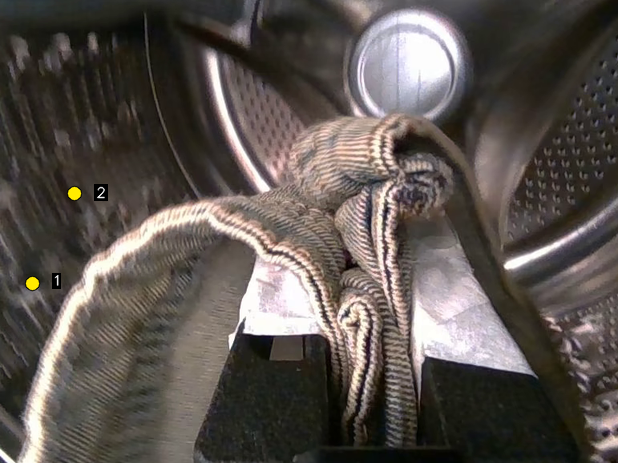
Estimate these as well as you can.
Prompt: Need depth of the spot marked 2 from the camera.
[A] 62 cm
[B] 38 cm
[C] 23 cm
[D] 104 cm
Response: B

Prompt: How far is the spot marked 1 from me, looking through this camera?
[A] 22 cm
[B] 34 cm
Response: B

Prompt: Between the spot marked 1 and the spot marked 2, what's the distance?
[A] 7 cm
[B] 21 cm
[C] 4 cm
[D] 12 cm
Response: A

